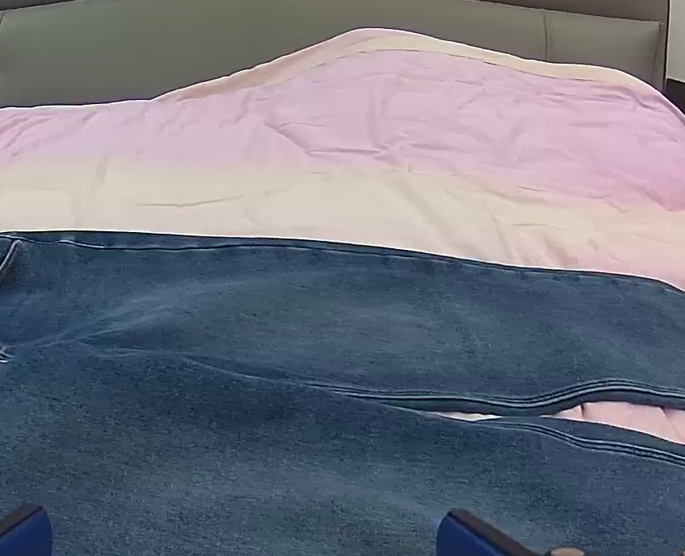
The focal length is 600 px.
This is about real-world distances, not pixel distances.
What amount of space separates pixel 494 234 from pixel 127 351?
0.464 meters

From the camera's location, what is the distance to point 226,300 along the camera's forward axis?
1.902 feet

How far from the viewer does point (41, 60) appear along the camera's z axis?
51.01 inches

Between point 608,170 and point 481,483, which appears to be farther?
point 608,170

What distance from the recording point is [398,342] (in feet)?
1.780

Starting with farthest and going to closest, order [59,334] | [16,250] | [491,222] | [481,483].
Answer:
[491,222] > [16,250] > [59,334] > [481,483]

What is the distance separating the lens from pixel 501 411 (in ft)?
1.565

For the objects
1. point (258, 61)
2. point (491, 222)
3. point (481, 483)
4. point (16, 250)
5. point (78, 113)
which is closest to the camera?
point (481, 483)

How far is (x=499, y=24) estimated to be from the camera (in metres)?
1.272

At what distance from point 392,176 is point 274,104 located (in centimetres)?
32.8

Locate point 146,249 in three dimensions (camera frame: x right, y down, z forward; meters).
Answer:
(-0.222, -0.036, 0.659)

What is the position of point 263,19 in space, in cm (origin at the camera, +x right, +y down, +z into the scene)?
(-16.1, -59.9, 127.9)

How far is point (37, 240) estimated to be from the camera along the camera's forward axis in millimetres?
660

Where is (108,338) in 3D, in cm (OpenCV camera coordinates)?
(-21.3, 5.2, 51.5)

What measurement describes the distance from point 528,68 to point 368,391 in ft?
2.934

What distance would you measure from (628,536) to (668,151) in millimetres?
816

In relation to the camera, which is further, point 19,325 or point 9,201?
point 9,201

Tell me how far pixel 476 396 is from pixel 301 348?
16.0 centimetres

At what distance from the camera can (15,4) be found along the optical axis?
4.249 ft

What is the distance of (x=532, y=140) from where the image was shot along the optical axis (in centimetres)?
95.8

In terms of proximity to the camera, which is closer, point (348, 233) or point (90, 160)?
point (348, 233)

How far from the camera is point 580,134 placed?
38.41 inches

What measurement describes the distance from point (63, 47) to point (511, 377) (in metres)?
1.316
